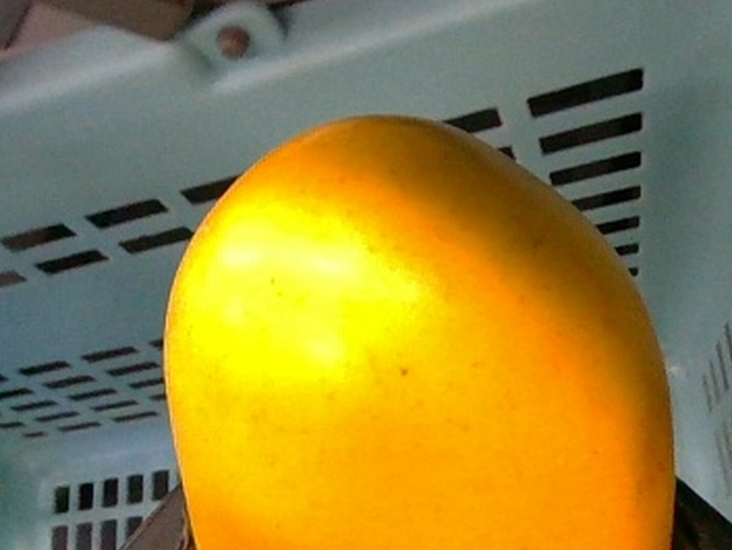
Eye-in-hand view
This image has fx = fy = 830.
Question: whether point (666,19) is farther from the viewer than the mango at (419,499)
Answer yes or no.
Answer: yes

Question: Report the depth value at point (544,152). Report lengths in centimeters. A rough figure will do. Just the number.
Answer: 20

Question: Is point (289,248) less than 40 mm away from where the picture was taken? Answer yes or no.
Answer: no

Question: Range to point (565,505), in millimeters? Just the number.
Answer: 69

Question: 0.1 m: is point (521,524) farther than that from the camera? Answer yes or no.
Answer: no

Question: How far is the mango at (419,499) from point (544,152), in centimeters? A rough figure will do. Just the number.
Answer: 15

